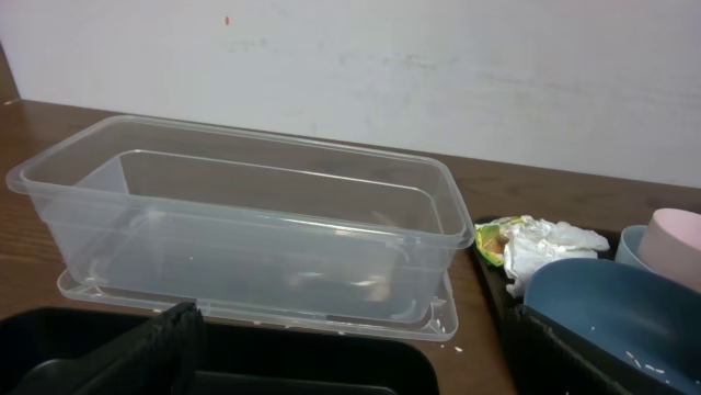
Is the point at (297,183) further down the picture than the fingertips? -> no
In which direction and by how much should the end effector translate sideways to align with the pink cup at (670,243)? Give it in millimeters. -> 284 mm right
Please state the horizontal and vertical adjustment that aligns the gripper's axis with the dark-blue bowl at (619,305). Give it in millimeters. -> 246 mm right; 160 mm down
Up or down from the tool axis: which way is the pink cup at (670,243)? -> down
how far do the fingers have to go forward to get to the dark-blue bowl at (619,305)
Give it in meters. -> 0.179 m
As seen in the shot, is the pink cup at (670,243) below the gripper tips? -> no
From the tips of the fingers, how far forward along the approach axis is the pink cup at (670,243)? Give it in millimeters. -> 195 mm
